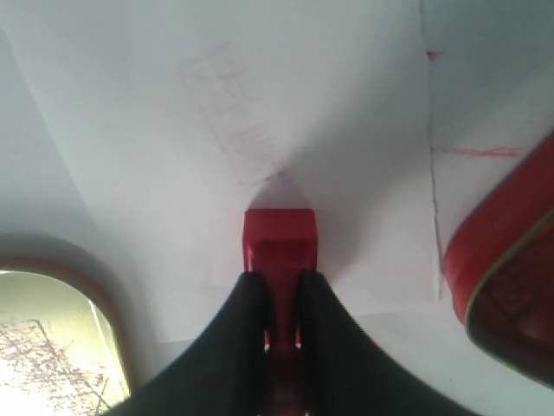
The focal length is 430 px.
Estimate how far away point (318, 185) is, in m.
0.12
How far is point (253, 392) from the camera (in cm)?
8.7
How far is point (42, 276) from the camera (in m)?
0.14
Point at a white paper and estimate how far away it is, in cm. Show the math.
Location: (191, 113)
Edges: (69, 171), (428, 155)
Apparent size = √((428 - 69)² + (171 - 155)²) = 359 px
Actual size ≈ 10.1 cm
Distance from the camera = focal length × actual size / apparent size = 430 × 10.1 / 359 = 12.1 cm
